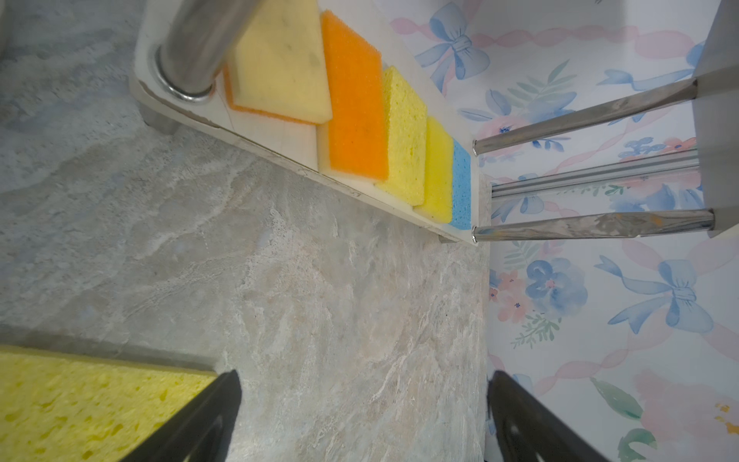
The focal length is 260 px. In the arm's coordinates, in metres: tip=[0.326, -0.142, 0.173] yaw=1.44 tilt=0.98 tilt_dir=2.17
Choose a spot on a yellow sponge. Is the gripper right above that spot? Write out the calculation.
Yellow sponge: at (404, 104)
Spot straight below the gripper: (205, 326)
Error right in the image ≈ 0.155 m
Error up in the image ≈ 0.209 m
Image right, in the arm's axes = (cos(yaw), sin(yaw)) = (cos(1.44), sin(1.44)) = (0.130, 0.991)
Image up, in the arm's axes = (-sin(yaw), cos(yaw)) = (-0.991, 0.130)
Move = error right * image right + error up * image up = 0.155 * (0.130, 0.991) + 0.209 * (-0.991, 0.130) = (-0.187, 0.181) m
Goal = tip + move = (0.326, -0.142) + (-0.187, 0.181) = (0.139, 0.039) m
Distance to move = sqrt((-0.187)^2 + 0.181^2) = 0.260 m
Lined up (within 0.02 m)? 0.260 >= 0.02, so no
